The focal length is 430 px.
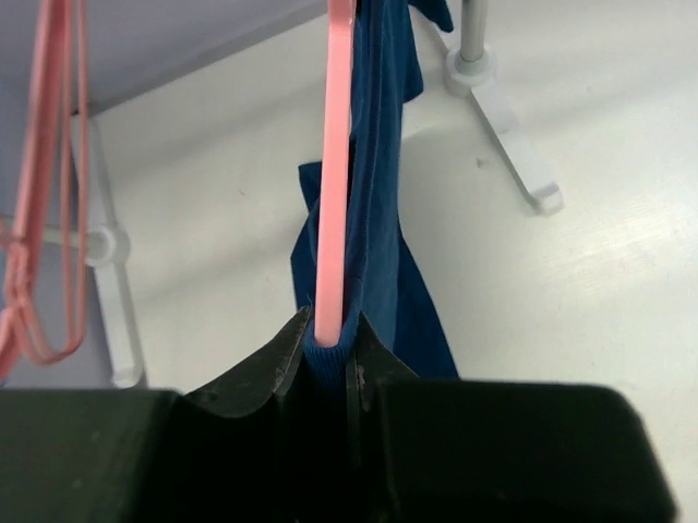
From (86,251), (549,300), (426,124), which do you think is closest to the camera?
(549,300)

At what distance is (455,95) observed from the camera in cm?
50.3

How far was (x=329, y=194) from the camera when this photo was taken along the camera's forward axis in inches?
4.25

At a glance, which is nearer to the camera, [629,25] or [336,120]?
[336,120]

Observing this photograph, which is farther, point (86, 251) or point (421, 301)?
point (86, 251)

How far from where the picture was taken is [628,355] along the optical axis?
439 millimetres

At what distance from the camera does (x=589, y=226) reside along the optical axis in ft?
1.50

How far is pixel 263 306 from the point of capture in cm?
52.7

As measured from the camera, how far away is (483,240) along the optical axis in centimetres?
48.1

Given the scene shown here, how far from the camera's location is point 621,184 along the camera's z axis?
456 millimetres

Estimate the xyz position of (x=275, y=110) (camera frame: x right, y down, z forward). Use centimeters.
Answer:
(-9.0, -20.4, 55.1)

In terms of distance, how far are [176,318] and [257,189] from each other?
0.20 m

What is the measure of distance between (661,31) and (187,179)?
58.5 cm

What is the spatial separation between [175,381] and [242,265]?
173mm

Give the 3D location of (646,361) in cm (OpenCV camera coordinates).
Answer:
(31.1, 9.6, 43.5)

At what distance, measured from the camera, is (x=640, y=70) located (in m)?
0.46

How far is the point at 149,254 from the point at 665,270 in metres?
0.61

